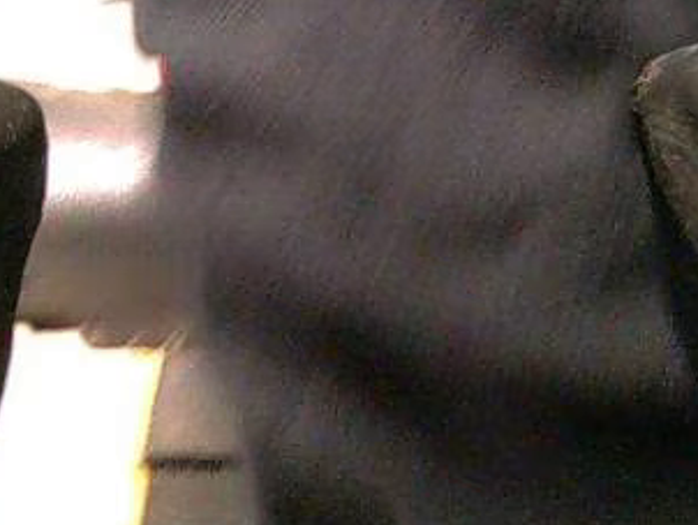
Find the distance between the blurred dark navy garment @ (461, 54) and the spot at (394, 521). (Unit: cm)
approximately 5.2 cm
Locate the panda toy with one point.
panda toy not found
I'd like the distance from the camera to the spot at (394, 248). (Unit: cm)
approximately 10.0 cm
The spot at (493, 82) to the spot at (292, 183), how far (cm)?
approximately 2.4 cm
